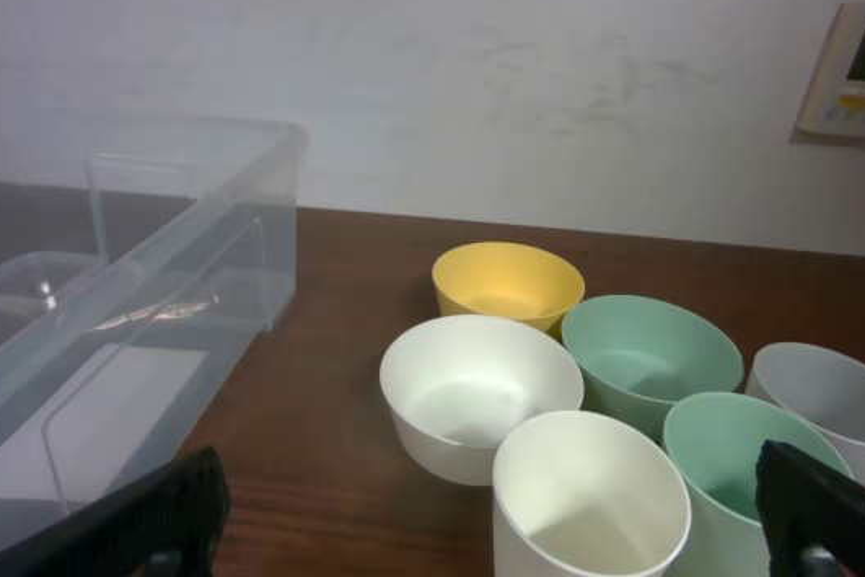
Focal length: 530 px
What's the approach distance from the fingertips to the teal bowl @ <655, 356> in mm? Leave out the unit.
275
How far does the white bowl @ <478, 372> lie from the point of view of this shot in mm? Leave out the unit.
365
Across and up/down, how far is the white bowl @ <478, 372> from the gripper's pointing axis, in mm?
left 2, down 137
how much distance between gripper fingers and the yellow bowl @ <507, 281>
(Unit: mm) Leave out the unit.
380
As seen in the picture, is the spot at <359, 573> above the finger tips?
no
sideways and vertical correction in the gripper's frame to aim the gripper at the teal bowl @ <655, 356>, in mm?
right 134, down 149
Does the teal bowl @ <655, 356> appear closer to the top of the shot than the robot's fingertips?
yes
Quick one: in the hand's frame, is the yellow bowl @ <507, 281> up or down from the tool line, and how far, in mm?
down 124
